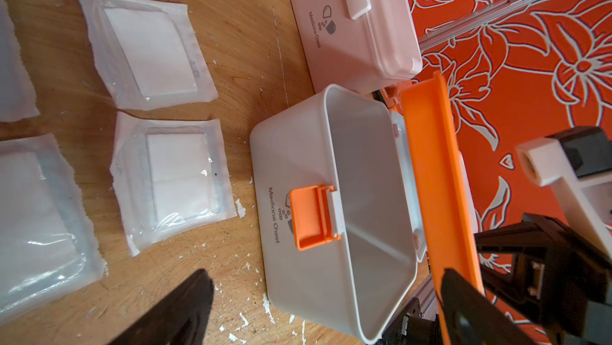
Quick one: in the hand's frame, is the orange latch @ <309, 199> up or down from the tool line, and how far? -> Go 3.0 cm down.
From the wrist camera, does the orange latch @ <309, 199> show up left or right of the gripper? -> Going by the photo, left.
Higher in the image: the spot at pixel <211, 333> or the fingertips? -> The fingertips are higher in the image.
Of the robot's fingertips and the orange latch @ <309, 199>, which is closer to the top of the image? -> The orange latch @ <309, 199> is nearer the top of the image than the robot's fingertips.
